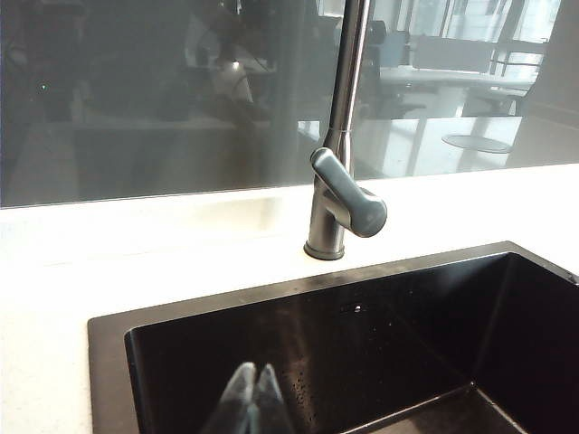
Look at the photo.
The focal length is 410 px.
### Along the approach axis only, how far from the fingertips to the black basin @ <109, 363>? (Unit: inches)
Close to 5.4 in.

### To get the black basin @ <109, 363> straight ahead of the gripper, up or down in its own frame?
It's down in the gripper's frame.

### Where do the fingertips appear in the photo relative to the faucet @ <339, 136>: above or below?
The fingertips appear below the faucet @ <339, 136> in the photo.

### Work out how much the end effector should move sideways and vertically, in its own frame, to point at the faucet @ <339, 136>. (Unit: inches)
Shift 1.9 in right and 1.9 in down.

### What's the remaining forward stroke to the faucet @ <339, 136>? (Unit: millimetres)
Approx. 335 mm.

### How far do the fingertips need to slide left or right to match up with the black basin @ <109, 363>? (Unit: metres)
Something like 0.123 m left.

